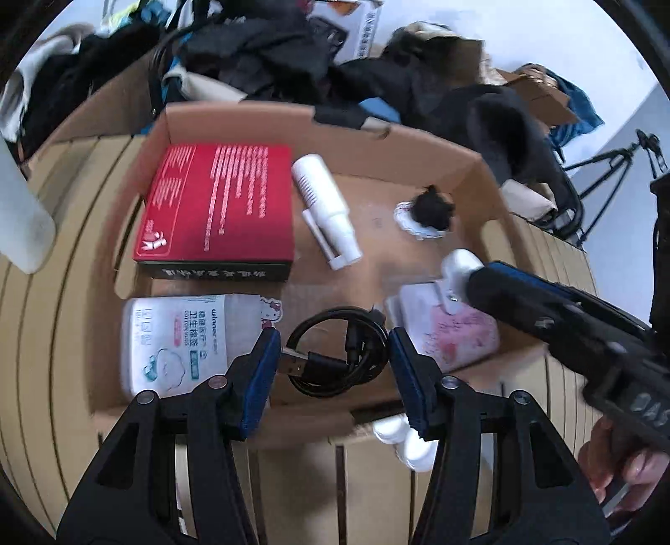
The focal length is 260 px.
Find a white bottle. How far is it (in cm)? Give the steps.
Pixel: (325, 210)
Edges: (305, 221), (345, 201)
Size in the image = √((345 − 305)² + (221 − 201)²) = 45 px
True size ≈ 3.5 cm
Distance = focal length × true size ÷ size in the image = 260 × 3.5 ÷ 45 = 20.2 cm
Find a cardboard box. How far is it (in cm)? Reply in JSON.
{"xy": [473, 168], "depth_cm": 24.1}
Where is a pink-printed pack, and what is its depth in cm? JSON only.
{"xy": [452, 331], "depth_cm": 18.4}
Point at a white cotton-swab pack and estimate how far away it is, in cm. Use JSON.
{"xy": [176, 340], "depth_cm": 10.7}
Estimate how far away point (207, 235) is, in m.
0.142
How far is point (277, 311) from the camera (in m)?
0.171
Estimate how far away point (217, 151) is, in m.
0.169
